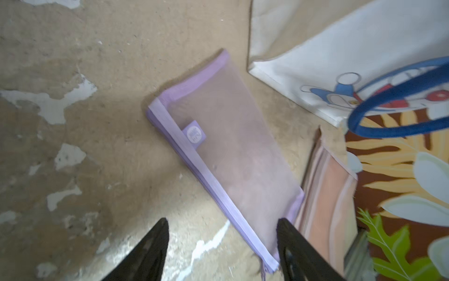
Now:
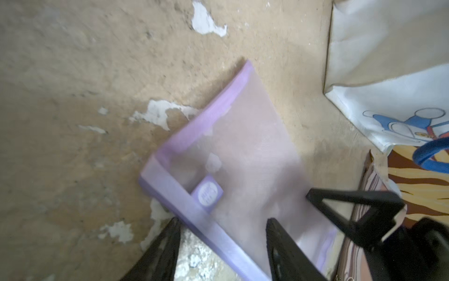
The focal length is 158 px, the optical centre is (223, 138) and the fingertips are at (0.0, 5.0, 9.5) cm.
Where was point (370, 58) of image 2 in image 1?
[285, 29]
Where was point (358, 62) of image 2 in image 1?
[277, 34]
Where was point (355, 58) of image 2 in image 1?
[274, 30]
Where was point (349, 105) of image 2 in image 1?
[283, 81]
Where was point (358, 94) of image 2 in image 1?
[283, 68]
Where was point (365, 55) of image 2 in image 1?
[283, 26]
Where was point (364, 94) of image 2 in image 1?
[288, 67]
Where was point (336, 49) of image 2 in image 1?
[257, 24]
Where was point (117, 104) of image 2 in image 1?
out of view
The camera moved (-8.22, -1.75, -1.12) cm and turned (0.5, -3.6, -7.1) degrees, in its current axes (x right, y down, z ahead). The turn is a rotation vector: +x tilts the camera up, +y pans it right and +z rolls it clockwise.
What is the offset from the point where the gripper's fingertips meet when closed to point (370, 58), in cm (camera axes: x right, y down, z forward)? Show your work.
In image 1: (285, 29)
Lens distortion: small
With the camera's turn undone = (285, 29) rotated by (-0.5, 3.6, 7.1) degrees = (310, 37)
Parallax in x = 310 - 370 = -60 px
Pixels from centre = 310 - 223 = 87 px
Depth = (focal length * move right - pixels from centre * move ahead) / parallax = (158 * (-8.22) - 87 * (-1.12)) / (-60) = (-1298.76 - (-97.44)) / (-60) = -1201.32 / (-60) = 20.0 cm
Right of the camera ~ 18.7 cm
Down from the camera ~ -9.6 cm
From the fingertips = (right, down, depth) - fingertips = (18.7, -9.6, 20.0) - (0.0, 5.0, 9.5) = (18.7, -14.6, 10.5) cm
Between the fingers? no
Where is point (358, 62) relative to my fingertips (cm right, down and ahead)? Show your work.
In image 1: (277, 34)
Lens distortion: small
With the camera's turn undone = (277, 34) rotated by (-0.5, 3.6, 7.1) degrees = (301, 41)
Parallax in x = 301 - 358 = -57 px
Pixels from centre = 301 - 223 = 78 px
Depth = (focal length * move right - pixels from centre * move ahead) / parallax = (158 * (-8.22) - 78 * (-1.12)) / (-57) = (-1298.76 - (-87.36)) / (-57) = -1211.4 / (-57) = 21.3 cm
Right of the camera ~ 18.4 cm
Down from the camera ~ -9.7 cm
From the fingertips = (right, down, depth) - fingertips = (18.4, -9.7, 21.3) - (0.0, 5.0, 9.5) = (18.4, -14.7, 11.8) cm
Between the fingers? no
